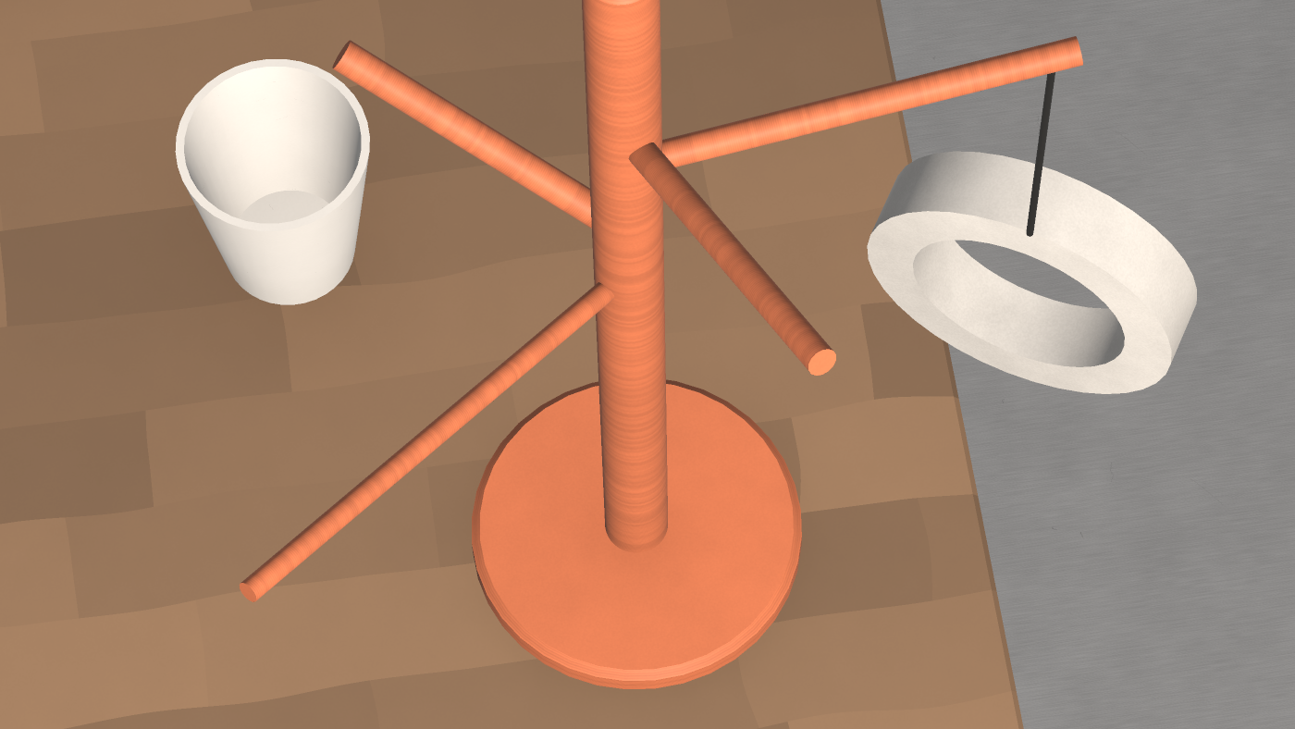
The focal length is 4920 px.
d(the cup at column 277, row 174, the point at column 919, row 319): 26 cm
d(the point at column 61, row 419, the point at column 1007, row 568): 94 cm
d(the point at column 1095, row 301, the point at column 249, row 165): 98 cm
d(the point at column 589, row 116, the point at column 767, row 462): 32 cm
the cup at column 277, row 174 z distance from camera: 180 cm
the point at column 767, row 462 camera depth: 175 cm
